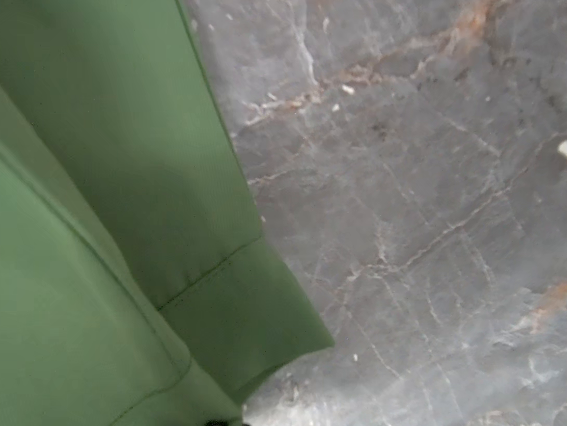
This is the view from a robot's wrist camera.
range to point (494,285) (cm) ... 14.2
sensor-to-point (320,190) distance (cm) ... 12.6
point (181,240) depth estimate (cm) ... 11.3
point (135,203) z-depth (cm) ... 10.9
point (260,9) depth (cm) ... 12.1
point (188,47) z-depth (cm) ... 11.5
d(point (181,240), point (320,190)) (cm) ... 5.1
